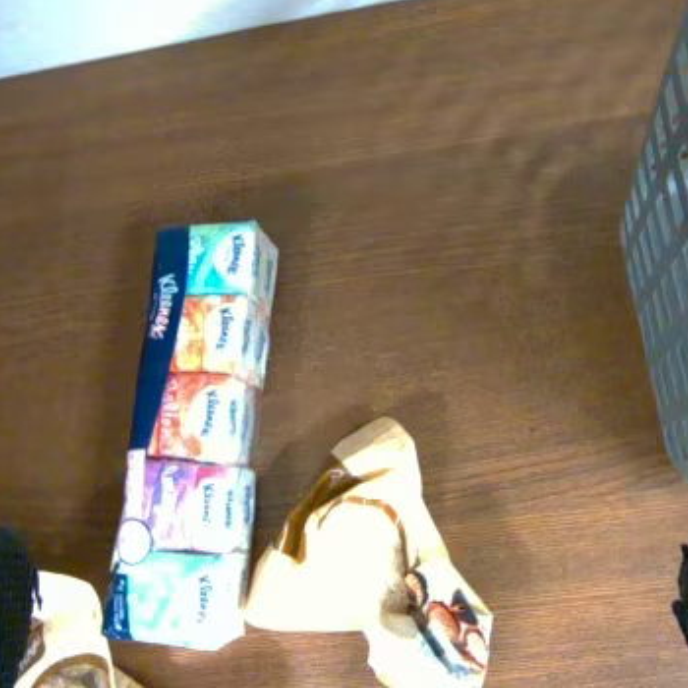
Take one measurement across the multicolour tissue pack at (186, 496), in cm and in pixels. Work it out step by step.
True span ≈ 26.2 cm
Endpoints: (170, 643), (216, 225)
Span in pixels = sqrt((216 - 170)^2 + (643 - 225)^2) = 421 px
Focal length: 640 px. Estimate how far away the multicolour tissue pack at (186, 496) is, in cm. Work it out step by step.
Distance from the camera = focal length * true span / span in pixels = 640 * 26.2 / 421 = 39.8 cm
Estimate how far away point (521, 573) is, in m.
0.410
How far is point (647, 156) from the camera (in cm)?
33.1
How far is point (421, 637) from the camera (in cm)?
35.3
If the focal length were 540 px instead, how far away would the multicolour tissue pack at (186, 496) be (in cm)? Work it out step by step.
Distance from the camera = focal length * true span / span in pixels = 540 * 26.2 / 421 = 33.6 cm
